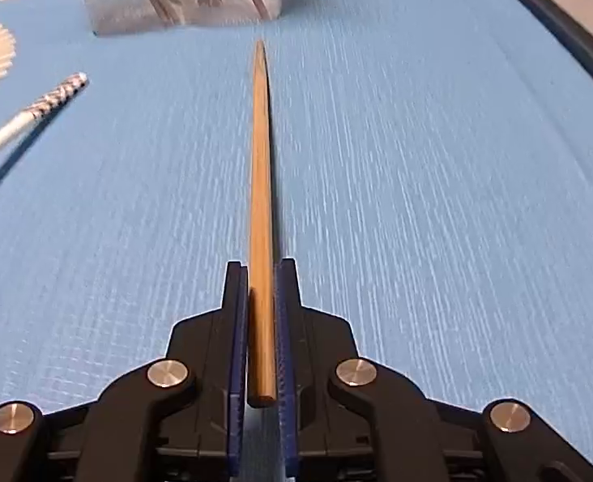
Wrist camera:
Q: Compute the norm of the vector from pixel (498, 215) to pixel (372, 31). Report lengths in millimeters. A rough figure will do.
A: About 171 millimeters, straight-line.
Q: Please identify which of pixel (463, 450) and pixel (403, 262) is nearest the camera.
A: Pixel (463, 450), I think.
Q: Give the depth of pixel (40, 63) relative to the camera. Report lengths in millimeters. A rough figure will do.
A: It's roughly 295 millimeters from the lens.
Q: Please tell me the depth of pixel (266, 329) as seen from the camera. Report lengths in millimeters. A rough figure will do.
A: I'd estimate 123 millimeters.
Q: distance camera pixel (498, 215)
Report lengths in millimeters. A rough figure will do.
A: Somewhere near 189 millimeters.
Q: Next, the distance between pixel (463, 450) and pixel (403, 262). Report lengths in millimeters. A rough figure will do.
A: Somewhere around 107 millimeters.
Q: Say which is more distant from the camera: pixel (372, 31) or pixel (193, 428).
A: Pixel (372, 31) lies farther out.
